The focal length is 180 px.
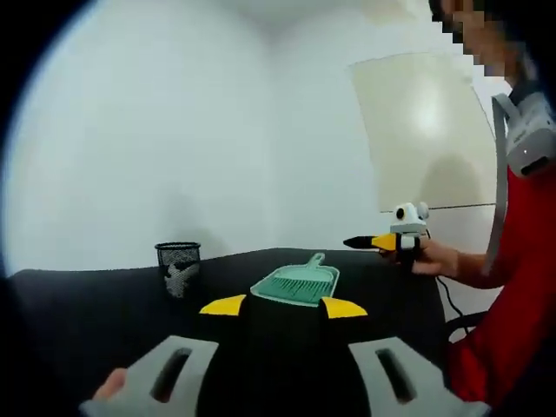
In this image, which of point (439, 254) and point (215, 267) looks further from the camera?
point (215, 267)

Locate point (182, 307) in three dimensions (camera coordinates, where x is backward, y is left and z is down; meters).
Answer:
(-0.224, 0.157, 0.144)

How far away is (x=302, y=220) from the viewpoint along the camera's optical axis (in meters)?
0.859

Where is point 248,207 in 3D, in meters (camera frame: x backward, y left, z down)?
(-0.834, 0.163, -0.034)

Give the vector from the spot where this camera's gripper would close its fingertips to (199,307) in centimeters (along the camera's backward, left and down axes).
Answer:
(-10.7, 12.6, 9.1)

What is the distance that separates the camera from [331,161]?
2.507 ft

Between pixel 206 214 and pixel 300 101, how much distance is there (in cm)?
74.7

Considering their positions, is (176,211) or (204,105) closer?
(176,211)

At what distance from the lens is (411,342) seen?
0.113m

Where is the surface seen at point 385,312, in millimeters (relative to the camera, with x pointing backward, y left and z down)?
(-193, -135, 131)

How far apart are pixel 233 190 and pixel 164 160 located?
1.069 ft

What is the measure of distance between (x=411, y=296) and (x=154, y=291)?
1.499ft

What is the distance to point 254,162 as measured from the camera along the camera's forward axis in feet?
2.857

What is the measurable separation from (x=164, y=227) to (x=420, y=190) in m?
0.913

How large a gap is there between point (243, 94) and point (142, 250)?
0.861 meters

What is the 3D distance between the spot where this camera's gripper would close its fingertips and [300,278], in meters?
0.234

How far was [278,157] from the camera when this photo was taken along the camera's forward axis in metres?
0.946

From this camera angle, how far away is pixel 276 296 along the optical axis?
288 mm

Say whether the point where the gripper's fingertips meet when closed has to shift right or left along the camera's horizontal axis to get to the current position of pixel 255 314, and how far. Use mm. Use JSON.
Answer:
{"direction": "left", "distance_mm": 37}

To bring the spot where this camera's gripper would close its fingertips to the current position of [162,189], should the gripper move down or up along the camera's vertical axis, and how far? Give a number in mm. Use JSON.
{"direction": "up", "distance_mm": 134}

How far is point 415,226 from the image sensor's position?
0.994ft

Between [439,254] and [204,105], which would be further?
[204,105]

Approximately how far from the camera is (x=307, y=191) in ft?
2.757

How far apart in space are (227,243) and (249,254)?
0.105m

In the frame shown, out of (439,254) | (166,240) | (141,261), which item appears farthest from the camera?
(166,240)

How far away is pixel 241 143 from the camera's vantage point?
0.799m

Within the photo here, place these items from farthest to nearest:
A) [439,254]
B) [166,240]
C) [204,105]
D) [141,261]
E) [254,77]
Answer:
1. [254,77]
2. [204,105]
3. [166,240]
4. [141,261]
5. [439,254]
